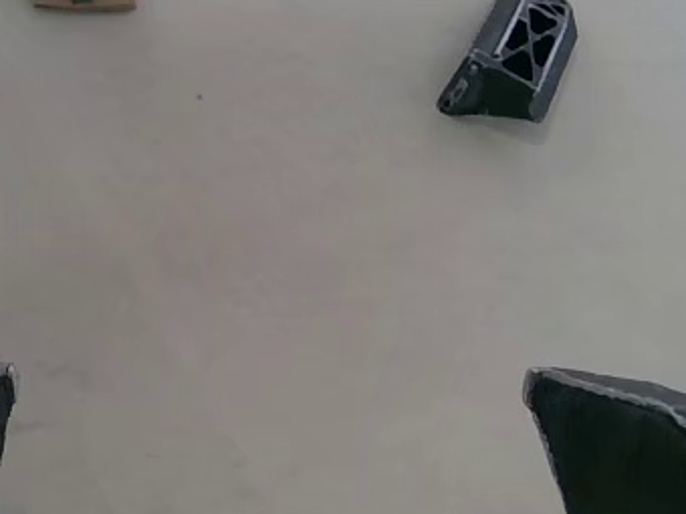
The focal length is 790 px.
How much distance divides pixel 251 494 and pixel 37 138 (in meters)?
0.106

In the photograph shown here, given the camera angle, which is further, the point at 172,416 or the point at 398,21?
the point at 398,21

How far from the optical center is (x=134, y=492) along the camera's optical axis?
146 mm

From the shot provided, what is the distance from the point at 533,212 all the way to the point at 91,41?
12.8 centimetres

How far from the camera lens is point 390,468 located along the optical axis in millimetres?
159

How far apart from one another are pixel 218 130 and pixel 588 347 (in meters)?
0.105

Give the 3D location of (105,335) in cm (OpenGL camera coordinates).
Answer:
(-5.1, -1.7, -16.5)

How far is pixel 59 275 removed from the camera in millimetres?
171

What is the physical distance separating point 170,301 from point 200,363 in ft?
0.056

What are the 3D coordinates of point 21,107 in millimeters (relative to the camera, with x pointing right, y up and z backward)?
(-83, 39, -199)

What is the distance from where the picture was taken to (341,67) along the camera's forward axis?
0.763 ft

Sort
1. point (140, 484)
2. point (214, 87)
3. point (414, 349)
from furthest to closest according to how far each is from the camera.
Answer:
point (214, 87) > point (414, 349) > point (140, 484)

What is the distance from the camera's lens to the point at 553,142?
0.755ft

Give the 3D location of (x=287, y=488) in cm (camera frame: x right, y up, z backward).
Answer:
(-1.1, -4.5, -15.3)

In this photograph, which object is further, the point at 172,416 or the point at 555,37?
the point at 555,37

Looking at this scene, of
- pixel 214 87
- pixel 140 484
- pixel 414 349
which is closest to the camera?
pixel 140 484

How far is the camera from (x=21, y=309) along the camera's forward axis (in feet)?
0.540

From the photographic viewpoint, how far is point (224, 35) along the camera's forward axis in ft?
0.760

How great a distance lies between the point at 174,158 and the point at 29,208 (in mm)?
39

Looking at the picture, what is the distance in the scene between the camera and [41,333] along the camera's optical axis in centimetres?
16.2

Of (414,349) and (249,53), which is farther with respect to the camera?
(249,53)

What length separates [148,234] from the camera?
0.601ft

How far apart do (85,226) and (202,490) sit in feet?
0.229
